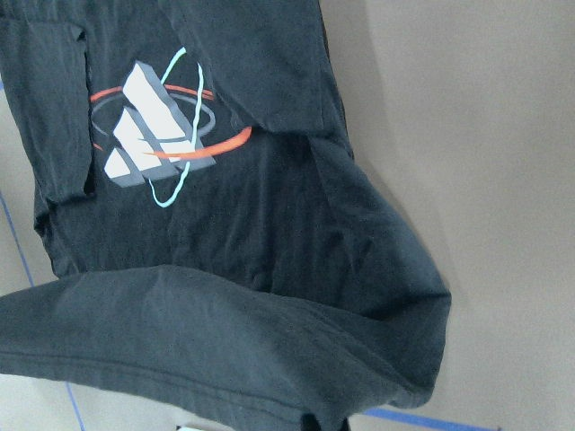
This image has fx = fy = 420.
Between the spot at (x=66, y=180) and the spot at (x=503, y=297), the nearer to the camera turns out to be the spot at (x=503, y=297).
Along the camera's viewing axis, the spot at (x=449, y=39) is 26.2 cm out.
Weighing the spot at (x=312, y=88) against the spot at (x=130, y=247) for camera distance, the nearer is the spot at (x=312, y=88).
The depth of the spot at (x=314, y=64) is 30.2 cm.
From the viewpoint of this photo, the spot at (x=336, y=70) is 30.4 cm away.
